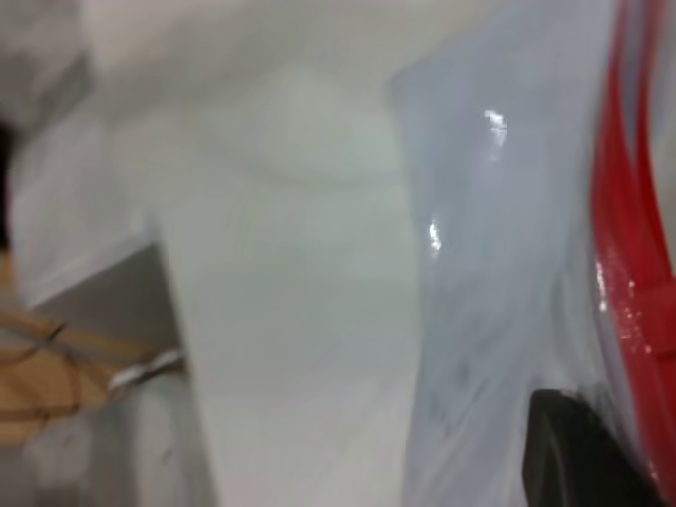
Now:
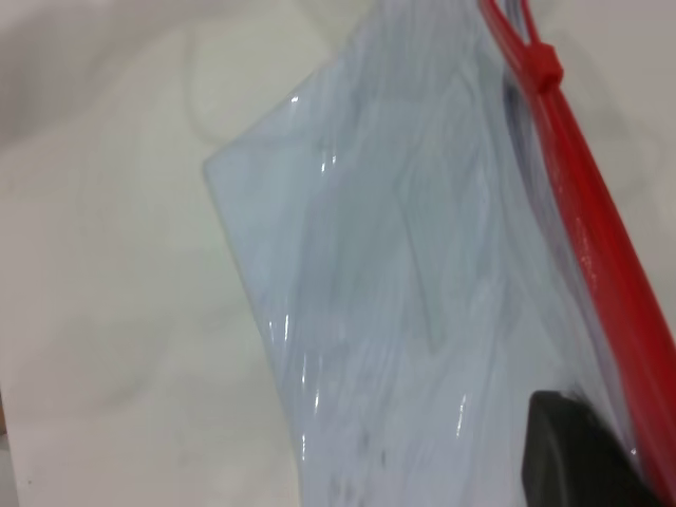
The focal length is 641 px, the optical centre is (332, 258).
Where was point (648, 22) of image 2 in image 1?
out of view
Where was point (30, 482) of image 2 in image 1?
[216, 453]
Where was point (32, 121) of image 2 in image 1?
[210, 95]
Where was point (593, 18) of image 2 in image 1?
out of view
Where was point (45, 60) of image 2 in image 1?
[222, 32]
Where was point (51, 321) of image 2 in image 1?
[234, 299]
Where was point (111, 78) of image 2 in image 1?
[291, 54]
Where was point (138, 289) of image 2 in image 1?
[322, 276]
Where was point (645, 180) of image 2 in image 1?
out of view
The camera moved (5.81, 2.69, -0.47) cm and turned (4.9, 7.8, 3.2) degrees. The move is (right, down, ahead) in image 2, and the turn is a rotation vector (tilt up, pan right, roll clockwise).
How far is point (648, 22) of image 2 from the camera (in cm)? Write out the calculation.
In image 1: out of view, so can't triangulate
Depth by eye ~ 32.1 cm
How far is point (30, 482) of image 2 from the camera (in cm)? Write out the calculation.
In image 1: (216, 453)
Lens distortion: small
Corrected for the turn = (216, 453) rotated by (-4.9, -7.8, -3.2) degrees = (131, 532)
Shift in x = 131 - 30 = 101 px
Pixels from centre = 131 - 332 = -201 px
Depth = (focal length * move right - pixels from centre * move ahead) / shift = (641 * 5.81 - (-201) * (-0.47)) / 101 = (3724.21 - 94.47) / 101 = 3629.74 / 101 = 35.9 cm
